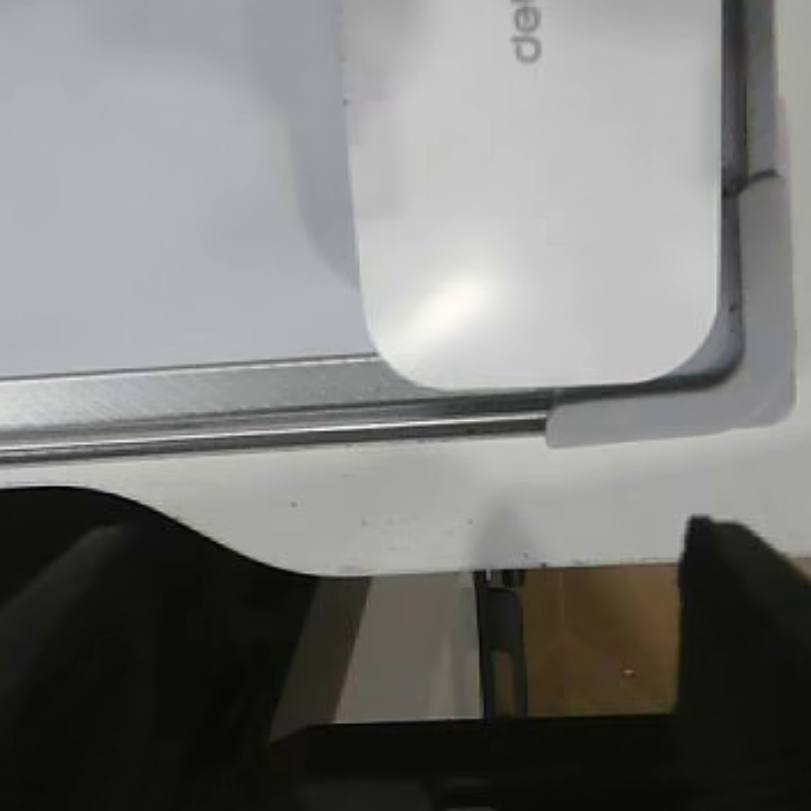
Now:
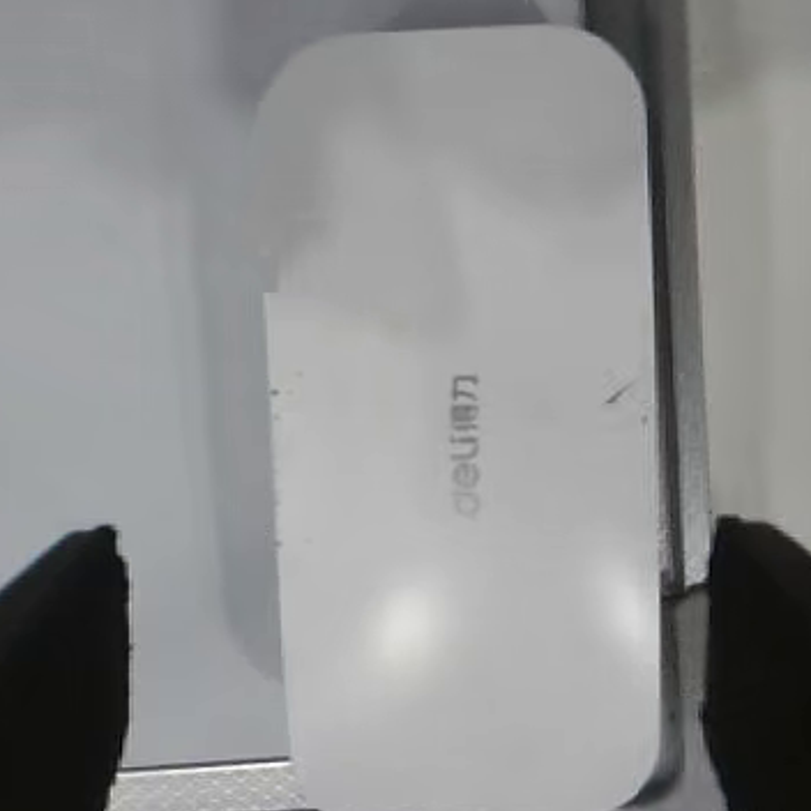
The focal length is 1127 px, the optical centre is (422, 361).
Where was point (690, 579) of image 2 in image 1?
[754, 167]
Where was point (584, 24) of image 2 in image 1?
out of view
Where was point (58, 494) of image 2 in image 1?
[134, 102]
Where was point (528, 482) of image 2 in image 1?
[590, 26]
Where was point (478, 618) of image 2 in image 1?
[539, 171]
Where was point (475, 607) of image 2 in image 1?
[537, 159]
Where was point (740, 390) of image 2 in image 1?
out of view
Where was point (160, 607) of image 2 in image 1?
[235, 214]
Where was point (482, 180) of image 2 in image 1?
out of view
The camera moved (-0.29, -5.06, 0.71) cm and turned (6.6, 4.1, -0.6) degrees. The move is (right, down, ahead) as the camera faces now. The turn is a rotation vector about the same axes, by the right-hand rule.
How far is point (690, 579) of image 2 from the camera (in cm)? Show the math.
In image 1: (754, 167)
Lens distortion: small
With the camera's turn undone = (754, 167) rotated by (-6.6, -4.1, 0.6) degrees = (666, 304)
Disparity in y = 304 - 579 = -275 px
Pixels from centre = 304 - 361 = -57 px
Depth = (focal length * move down - pixels from centre * move ahead) / disparity = (1127 * (-5.06) - (-57) * 0.71) / (-275) = (-5702.62 - (-40.47)) / (-275) = -5662.15 / (-275) = 20.6 cm
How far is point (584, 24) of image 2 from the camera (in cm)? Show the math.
In image 1: out of view, so can't triangulate
Estimated depth ≈ 20.3 cm
